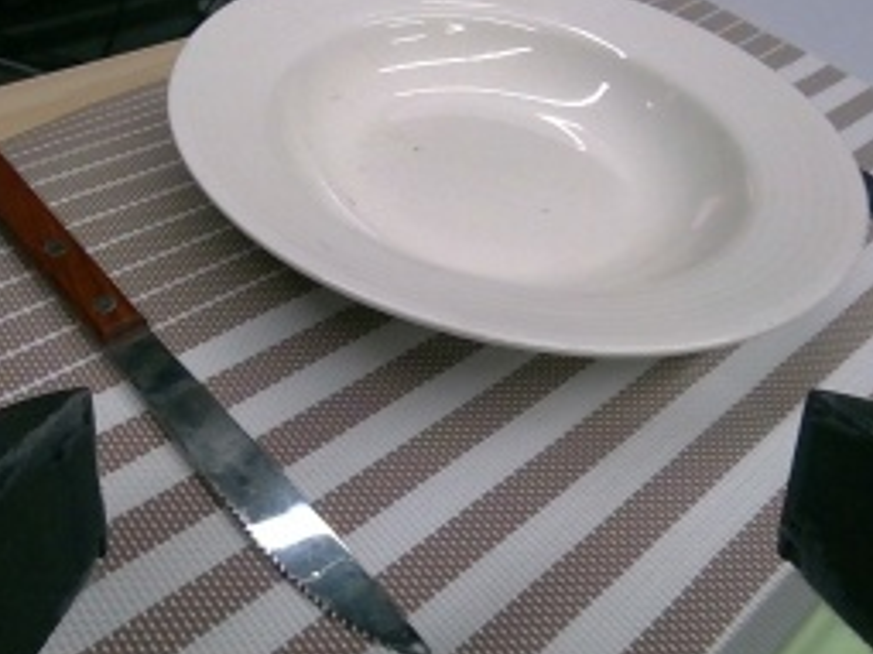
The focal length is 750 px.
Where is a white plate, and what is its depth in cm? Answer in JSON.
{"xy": [484, 138], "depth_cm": 26.4}
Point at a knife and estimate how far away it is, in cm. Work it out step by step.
Position in the image: (241, 477)
Edges: (163, 425), (204, 389)
Apparent span = √((204 - 163)² + (425 - 389)²) = 55 px
Actual span ≈ 1.3 cm
Distance from the camera = focal length × actual span / apparent span = 750 × 1.3 / 55 = 17.7 cm
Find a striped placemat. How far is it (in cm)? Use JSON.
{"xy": [546, 487], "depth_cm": 18.1}
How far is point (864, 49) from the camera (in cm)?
37.2
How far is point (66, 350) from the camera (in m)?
0.193
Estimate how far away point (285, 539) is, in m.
0.164
